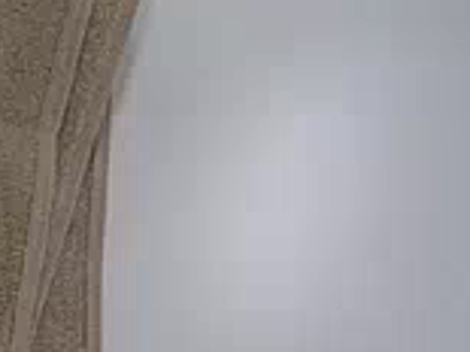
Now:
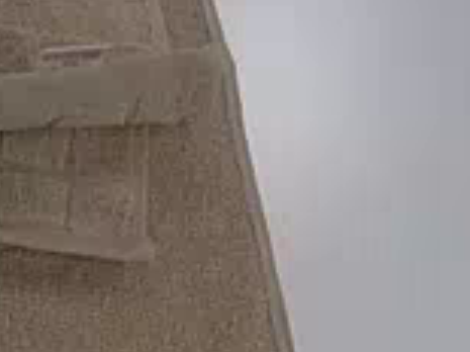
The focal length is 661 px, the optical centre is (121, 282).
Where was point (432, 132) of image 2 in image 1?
out of view
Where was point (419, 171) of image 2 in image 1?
out of view
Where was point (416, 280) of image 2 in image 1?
out of view
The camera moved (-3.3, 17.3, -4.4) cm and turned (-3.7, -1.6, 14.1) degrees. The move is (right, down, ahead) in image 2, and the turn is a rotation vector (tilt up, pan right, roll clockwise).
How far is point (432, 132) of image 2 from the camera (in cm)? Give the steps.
In image 1: out of view, so can't triangulate
Depth by eye ≈ 37.4 cm
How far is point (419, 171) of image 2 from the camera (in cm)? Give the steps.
In image 1: out of view, so can't triangulate
Depth by eye ≈ 36.1 cm
